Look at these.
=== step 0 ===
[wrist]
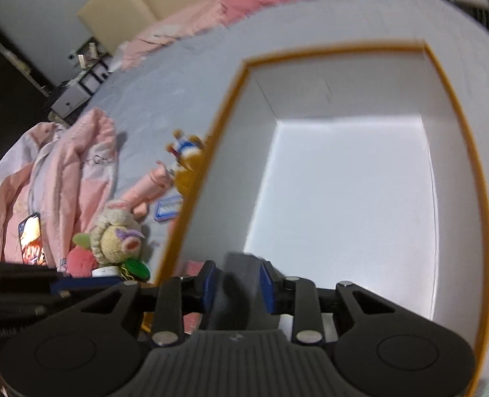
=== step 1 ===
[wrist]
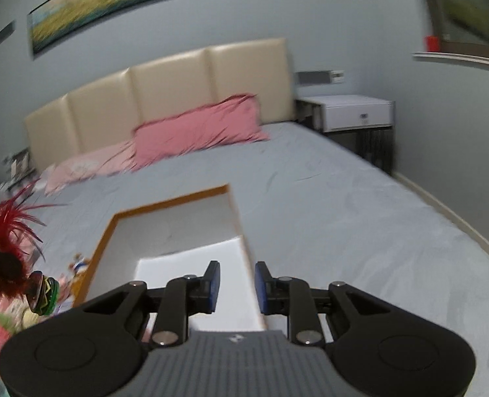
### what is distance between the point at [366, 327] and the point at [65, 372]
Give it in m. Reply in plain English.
0.080 m or so.

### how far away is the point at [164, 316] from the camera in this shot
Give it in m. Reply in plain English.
Somewhere near 0.066 m.

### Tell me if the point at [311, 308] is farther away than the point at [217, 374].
yes

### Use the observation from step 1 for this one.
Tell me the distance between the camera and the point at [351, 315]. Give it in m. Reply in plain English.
That's 0.064 m.

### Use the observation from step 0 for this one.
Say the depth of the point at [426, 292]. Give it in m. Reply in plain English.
0.159 m, roughly.

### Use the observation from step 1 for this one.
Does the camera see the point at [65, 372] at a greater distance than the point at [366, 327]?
no

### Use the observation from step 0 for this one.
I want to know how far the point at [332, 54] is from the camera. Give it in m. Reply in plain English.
0.208 m.

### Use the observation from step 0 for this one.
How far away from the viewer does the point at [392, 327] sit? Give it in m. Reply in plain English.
The point at [392, 327] sits about 0.054 m away.

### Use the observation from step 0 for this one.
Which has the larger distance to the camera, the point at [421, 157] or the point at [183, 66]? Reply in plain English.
I think the point at [183, 66].

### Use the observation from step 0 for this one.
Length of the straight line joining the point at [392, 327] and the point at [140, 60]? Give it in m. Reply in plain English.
They're about 1.048 m apart.

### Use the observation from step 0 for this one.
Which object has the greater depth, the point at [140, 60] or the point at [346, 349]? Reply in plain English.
The point at [140, 60].

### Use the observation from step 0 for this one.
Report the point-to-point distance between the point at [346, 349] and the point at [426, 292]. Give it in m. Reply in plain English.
Around 0.180 m, point to point.

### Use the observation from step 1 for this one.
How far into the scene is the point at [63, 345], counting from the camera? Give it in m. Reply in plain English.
I'd estimate 0.042 m.

